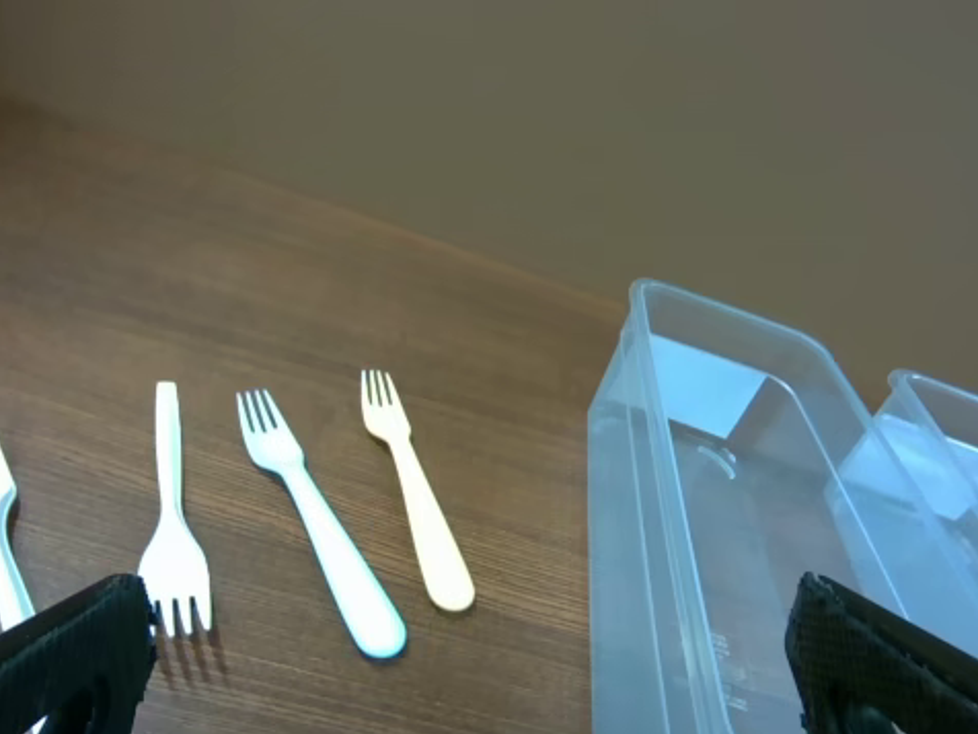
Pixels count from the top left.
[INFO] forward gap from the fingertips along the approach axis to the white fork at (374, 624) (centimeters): 12.8
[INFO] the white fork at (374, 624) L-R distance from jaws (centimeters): 4.1 left
